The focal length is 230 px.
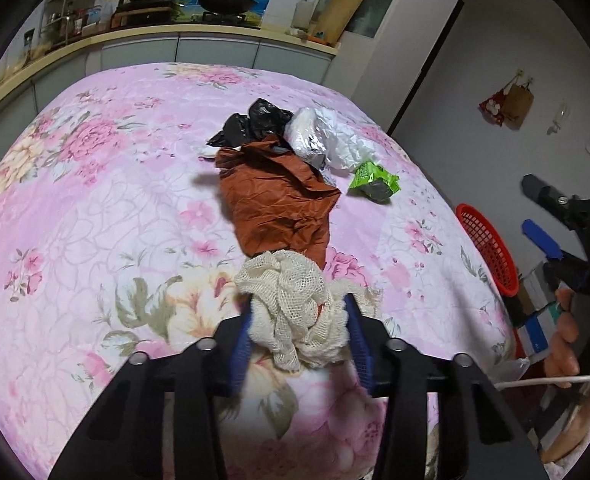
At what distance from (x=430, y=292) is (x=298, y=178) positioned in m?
0.143

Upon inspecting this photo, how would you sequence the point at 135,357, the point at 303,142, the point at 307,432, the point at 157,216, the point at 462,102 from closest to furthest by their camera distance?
the point at 135,357
the point at 307,432
the point at 157,216
the point at 303,142
the point at 462,102

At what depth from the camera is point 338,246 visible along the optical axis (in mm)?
176

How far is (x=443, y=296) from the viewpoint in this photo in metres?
0.174

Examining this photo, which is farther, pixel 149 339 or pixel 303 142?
pixel 303 142

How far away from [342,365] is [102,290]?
0.467 feet

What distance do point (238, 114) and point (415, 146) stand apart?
2.457 metres

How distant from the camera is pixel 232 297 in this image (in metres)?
0.124

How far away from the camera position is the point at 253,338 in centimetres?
9.7

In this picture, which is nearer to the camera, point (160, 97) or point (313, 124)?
point (313, 124)

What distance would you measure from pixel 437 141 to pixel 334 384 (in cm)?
240.8

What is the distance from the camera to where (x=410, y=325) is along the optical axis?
0.145 m

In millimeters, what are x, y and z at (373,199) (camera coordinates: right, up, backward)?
(81, 41, -230)

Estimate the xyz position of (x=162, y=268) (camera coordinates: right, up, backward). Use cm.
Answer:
(-7.6, -1.6, -12.0)

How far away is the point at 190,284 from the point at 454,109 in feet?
7.941

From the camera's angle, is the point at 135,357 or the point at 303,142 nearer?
the point at 135,357

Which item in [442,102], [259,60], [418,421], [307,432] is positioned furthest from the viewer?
[442,102]

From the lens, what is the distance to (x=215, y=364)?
0.069 meters

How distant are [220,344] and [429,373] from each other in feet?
0.251

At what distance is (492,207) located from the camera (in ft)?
4.692

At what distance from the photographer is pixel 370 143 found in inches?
9.60

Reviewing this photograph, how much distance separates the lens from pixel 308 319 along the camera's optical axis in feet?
0.337

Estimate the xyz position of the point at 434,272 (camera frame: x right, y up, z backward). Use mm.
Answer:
(130, -29, -189)
